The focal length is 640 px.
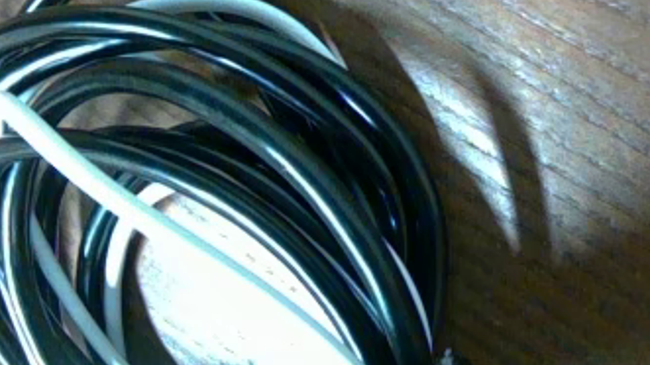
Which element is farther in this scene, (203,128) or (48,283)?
(48,283)

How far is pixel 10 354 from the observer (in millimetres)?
126

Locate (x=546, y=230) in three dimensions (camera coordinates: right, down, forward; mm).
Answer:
(31, 7, 87)

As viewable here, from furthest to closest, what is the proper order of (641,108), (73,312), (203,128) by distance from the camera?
(73,312) → (203,128) → (641,108)

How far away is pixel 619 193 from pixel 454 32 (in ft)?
0.103

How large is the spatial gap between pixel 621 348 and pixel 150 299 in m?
0.084

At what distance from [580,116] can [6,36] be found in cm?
8.1

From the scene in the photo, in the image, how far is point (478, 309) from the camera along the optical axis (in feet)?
0.307

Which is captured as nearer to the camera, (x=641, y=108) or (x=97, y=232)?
(x=641, y=108)

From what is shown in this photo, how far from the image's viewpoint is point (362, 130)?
89 millimetres

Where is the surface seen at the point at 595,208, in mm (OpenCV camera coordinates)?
(37, 4, 83)

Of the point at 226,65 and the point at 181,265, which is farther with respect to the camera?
the point at 181,265

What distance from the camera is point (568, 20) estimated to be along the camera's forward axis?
0.080 meters

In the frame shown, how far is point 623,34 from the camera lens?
77 mm

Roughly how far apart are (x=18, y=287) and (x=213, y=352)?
0.118ft

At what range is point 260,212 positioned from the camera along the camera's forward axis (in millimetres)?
90

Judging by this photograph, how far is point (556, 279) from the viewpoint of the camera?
0.087 metres

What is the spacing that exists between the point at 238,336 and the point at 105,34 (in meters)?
0.056

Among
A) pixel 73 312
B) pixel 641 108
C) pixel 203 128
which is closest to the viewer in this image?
pixel 641 108

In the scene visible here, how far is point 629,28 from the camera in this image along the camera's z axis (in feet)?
0.252

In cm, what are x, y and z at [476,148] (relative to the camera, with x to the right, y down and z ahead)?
(2.2, -0.5, 8.9)

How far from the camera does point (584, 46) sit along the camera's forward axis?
80 mm

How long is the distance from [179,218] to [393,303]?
0.154ft
